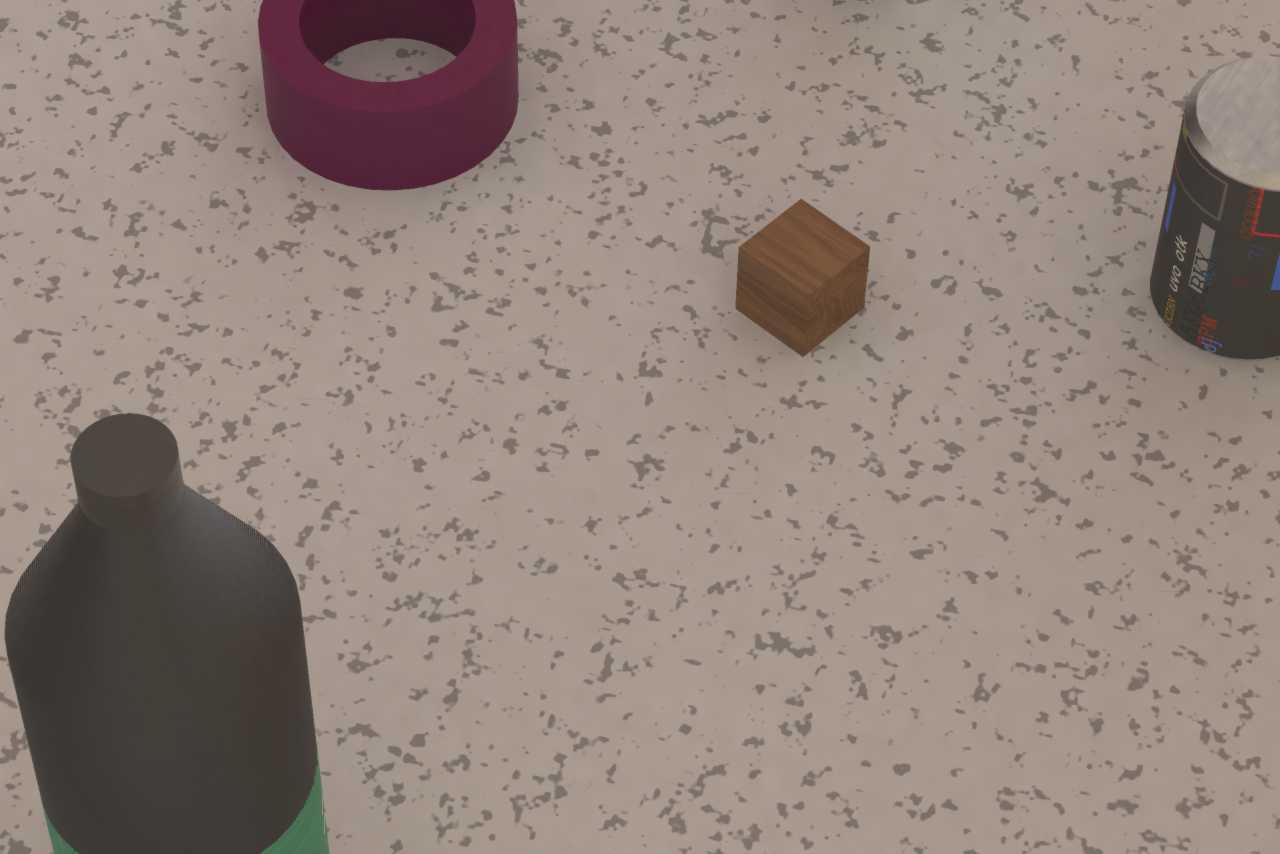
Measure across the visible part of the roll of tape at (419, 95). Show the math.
Physical span ≈ 10.9 cm
Opposite edges: (265, 95), (518, 95)
Apparent span = 518 - 265 = 253 px
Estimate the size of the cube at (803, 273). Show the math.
Physical span ≈ 5.3 cm
Opposite edges: (764, 328), (838, 225)
Apparent span = √((838 - 764)² + (328 - 225)²) = 127 px
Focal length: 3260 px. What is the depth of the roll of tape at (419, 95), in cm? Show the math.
Distance = focal length × physical span / apparent span = 3260 × 10.9 / 253 = 140.5 cm
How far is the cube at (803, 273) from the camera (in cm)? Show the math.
Distance = focal length × physical span / apparent span = 3260 × 5.3 / 127 = 136.0 cm
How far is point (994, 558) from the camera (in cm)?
128.3
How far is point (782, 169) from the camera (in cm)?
141.4
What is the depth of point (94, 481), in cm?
90.6
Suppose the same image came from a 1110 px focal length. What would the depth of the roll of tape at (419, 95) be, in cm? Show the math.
Distance = focal length × physical span / apparent span = 1110 × 10.9 / 253 = 47.8 cm
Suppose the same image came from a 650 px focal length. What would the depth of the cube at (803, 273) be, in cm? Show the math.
Distance = focal length × physical span / apparent span = 650 × 5.3 / 127 = 27.1 cm
